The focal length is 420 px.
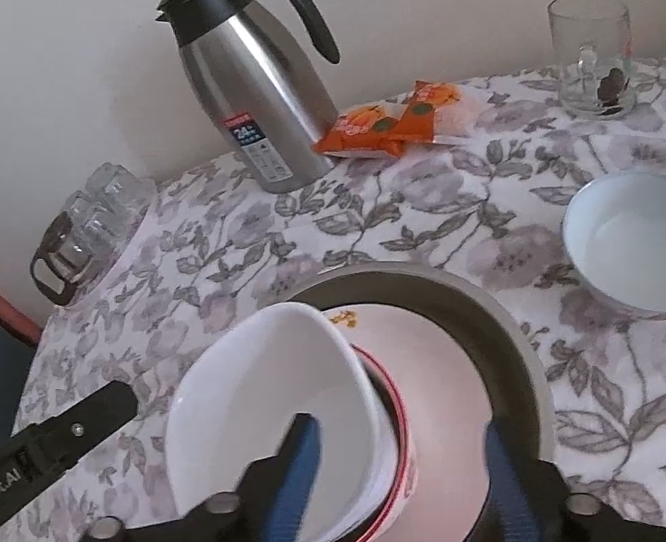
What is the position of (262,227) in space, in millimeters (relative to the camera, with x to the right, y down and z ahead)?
(-81, -50, 470)

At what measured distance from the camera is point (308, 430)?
0.345 ft

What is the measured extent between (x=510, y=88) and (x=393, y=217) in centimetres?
22.6

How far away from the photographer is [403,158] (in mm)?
422

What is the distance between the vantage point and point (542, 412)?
0.17 m

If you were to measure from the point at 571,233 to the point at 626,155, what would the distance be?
5.91 inches

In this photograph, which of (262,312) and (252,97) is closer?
(262,312)

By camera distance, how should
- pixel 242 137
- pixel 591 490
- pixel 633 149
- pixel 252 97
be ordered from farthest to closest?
pixel 242 137, pixel 252 97, pixel 633 149, pixel 591 490

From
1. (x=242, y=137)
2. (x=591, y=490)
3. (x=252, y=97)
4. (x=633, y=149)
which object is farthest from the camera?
(x=242, y=137)

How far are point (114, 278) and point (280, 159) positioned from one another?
345 mm

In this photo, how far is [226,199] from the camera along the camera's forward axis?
552mm

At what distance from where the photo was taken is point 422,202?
0.37 m

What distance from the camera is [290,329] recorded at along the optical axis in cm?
19.0

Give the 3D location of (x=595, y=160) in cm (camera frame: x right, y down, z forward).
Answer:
(22.8, -10.6, 31.0)

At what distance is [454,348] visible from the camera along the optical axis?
0.21 meters

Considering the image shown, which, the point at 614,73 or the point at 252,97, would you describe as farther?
the point at 252,97

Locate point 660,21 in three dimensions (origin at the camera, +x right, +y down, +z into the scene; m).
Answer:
(0.397, -0.345, 0.341)

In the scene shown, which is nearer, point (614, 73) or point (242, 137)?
point (614, 73)

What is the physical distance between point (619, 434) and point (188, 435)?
0.796ft

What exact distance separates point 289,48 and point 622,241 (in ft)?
1.18

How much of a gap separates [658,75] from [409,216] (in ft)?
1.16

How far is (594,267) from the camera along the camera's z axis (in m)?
0.24

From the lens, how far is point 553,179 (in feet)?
1.05
